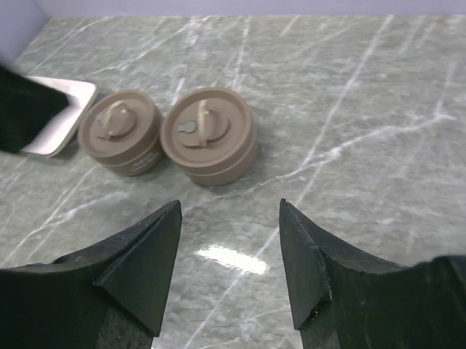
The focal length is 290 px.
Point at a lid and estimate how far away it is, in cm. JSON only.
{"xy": [120, 126], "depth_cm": 38.7}
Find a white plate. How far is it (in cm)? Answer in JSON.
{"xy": [60, 129], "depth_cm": 47.2}
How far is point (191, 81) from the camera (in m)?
0.487
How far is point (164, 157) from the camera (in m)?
0.424
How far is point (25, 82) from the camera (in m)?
0.235
